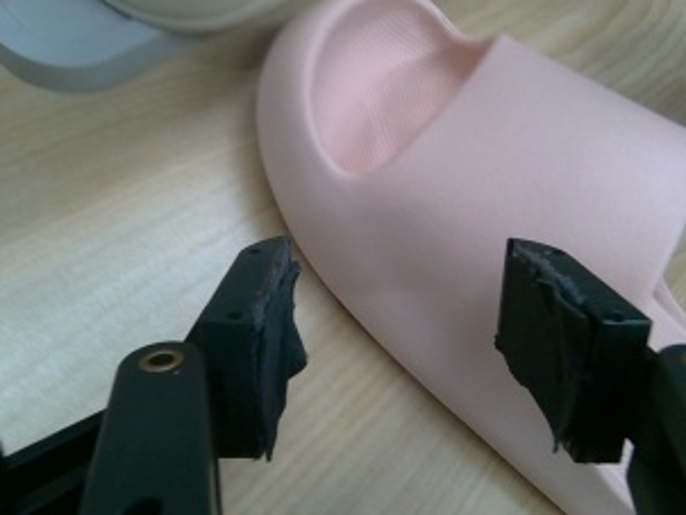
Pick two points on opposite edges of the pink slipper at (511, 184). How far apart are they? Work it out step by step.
Physical size ≈ 10.5 cm
Opposite edges: (414, 376), (568, 72)
Size in the image = sqrt((568 - 414)^2 + (376 - 72)^2) = 341 px
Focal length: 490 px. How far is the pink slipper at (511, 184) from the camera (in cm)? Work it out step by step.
Depth = focal length * physical size / size in the image = 490 * 10.5 / 341 = 15.1 cm
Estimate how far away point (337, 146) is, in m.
0.17
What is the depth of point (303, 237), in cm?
15.8
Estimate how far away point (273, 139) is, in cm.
15.5
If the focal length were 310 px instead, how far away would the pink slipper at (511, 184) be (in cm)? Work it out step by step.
Depth = focal length * physical size / size in the image = 310 * 10.5 / 341 = 9.5 cm
